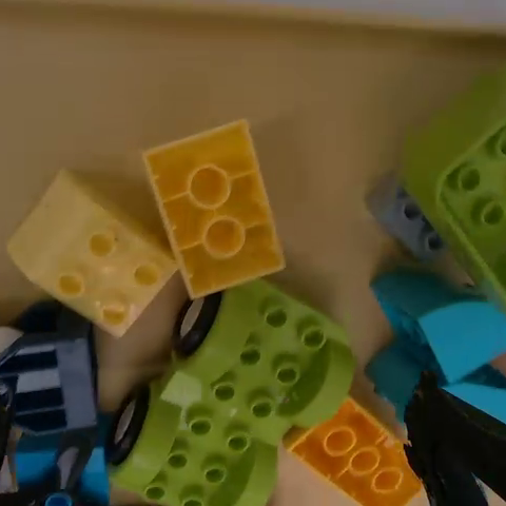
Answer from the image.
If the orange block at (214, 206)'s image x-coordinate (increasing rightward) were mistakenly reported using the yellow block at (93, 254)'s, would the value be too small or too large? too small
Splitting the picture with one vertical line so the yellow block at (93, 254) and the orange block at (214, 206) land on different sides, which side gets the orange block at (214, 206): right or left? right
